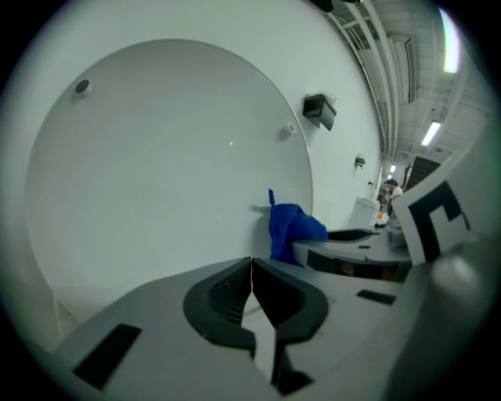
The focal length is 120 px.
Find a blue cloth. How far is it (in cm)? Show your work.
Pixel: (291, 229)
Edge pixels: (269, 228), (325, 227)
Size in pixels = sqrt((325 - 269)^2 + (228 - 227)^2) = 56 px
Actual size ≈ 6.9 cm
Distance = focal length * actual size / size in pixels = 120 * 6.9 / 56 = 14.8 cm
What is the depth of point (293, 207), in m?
0.15
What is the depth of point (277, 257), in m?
0.14
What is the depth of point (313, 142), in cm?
59.6
